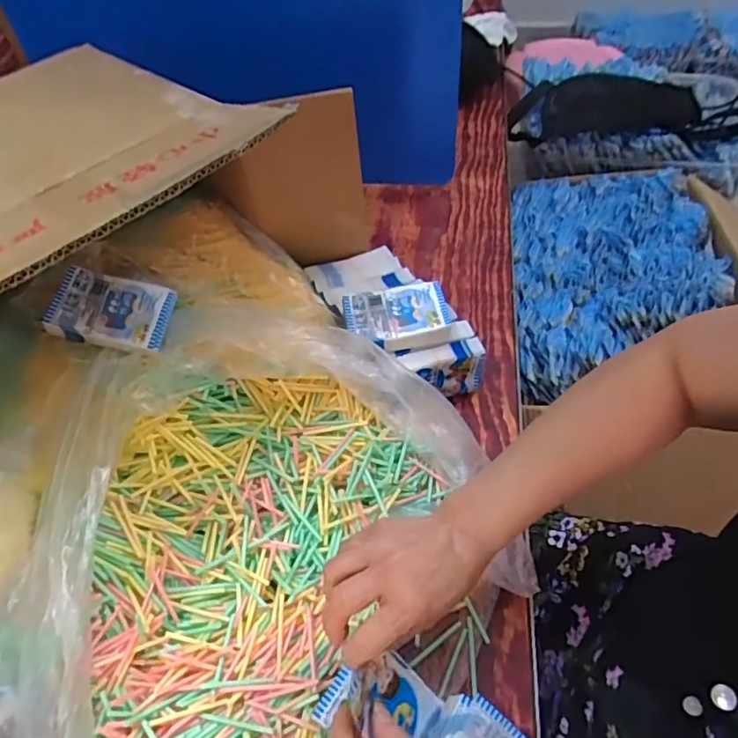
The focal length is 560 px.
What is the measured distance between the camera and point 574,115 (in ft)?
3.673

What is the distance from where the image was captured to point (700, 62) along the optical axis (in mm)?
2062

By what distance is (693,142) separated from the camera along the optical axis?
3.537ft

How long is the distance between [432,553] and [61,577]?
0.882 feet

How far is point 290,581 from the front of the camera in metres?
0.487

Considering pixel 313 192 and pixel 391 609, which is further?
pixel 313 192

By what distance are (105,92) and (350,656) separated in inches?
22.72

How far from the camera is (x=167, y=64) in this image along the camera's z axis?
2.975ft

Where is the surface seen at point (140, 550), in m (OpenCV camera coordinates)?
(-0.203, 0.162, 0.500)

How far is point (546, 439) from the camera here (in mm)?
410

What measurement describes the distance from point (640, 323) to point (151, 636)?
73.2 cm

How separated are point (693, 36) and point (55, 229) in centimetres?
248.2

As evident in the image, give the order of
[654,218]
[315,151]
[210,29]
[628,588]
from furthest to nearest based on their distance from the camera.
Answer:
[654,218] > [210,29] > [315,151] > [628,588]

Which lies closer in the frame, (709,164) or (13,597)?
(13,597)

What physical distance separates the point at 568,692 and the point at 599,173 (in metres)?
0.880

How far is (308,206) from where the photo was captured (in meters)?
0.654

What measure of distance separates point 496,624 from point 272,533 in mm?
214

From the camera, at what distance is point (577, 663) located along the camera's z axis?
1.646ft

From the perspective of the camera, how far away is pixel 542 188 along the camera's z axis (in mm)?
1030

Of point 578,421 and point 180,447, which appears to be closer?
point 578,421

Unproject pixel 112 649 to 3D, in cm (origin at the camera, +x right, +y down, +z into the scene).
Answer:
(-20.6, 22.5, 45.1)

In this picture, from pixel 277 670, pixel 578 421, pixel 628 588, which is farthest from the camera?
pixel 628 588

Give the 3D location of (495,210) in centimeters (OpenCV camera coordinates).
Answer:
(18.7, -23.4, 82.9)
